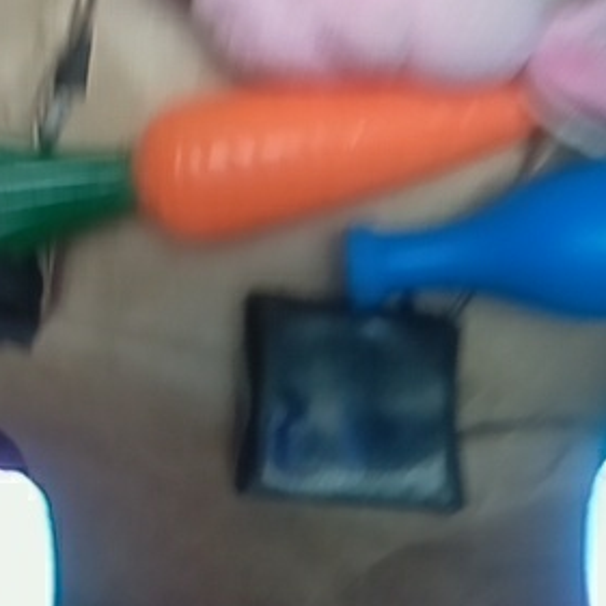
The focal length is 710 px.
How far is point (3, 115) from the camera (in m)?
0.15
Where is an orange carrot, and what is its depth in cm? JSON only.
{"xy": [231, 162], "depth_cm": 13.5}
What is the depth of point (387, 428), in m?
0.14
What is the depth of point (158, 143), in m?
0.13
